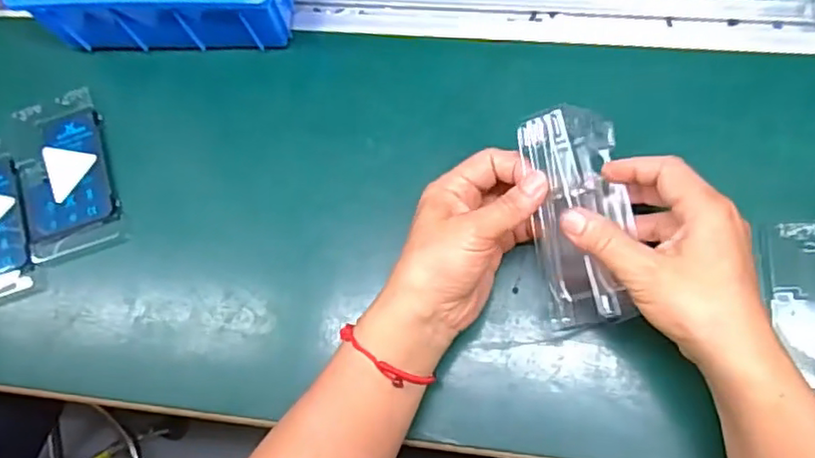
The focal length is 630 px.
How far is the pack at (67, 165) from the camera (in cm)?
48.6
